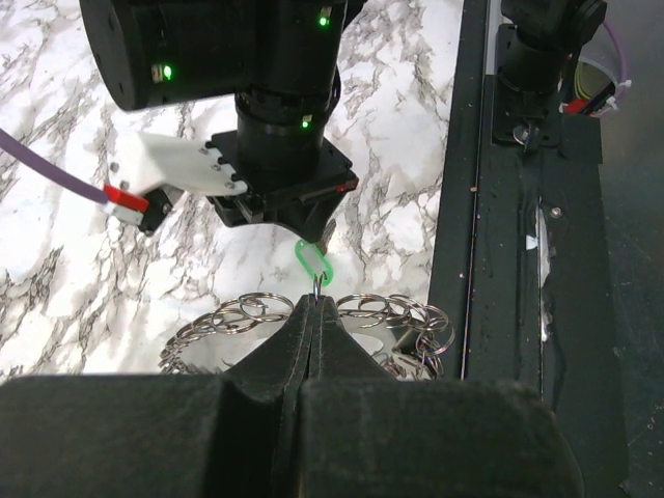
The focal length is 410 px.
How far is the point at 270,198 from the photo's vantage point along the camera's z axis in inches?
9.98

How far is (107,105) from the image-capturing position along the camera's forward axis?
1.673ft

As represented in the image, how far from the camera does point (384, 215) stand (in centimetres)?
41.5

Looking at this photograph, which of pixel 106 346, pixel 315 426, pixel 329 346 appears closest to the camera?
pixel 315 426

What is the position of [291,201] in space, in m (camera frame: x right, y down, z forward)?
(-0.029, -0.035, 0.270)

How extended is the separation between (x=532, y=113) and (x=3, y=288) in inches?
23.14

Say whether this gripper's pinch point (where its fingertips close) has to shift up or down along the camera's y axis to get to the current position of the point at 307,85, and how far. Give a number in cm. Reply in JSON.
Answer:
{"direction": "up", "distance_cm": 11.1}

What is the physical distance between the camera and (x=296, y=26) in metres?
0.197

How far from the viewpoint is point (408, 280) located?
1.253 feet

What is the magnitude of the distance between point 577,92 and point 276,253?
406 millimetres

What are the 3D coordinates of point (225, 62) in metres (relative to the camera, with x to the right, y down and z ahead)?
(-0.050, -0.088, 0.186)

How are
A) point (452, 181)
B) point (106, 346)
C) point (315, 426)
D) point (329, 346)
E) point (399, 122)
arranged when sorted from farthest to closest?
point (399, 122)
point (452, 181)
point (106, 346)
point (329, 346)
point (315, 426)

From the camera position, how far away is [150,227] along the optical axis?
0.243m

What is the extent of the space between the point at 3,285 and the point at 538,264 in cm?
52.6

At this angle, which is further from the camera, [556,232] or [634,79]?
[634,79]

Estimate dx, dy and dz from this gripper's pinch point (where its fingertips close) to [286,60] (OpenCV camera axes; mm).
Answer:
(-18, -119, 60)

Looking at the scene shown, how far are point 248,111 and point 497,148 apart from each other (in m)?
0.310

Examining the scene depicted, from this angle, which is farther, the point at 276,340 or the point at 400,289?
the point at 400,289

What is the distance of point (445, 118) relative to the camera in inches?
18.43

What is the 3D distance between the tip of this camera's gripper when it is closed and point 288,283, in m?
0.241

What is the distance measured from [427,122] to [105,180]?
0.373 metres

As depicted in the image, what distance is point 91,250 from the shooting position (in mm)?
416

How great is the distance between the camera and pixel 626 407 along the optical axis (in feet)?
1.054

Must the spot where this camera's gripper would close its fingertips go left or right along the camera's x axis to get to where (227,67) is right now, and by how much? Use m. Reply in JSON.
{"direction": "left", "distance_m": 0.044}

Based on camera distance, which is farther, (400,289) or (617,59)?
(617,59)

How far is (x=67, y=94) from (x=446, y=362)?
56.4cm

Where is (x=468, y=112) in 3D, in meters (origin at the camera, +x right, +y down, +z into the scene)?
(0.156, -0.165, 0.471)
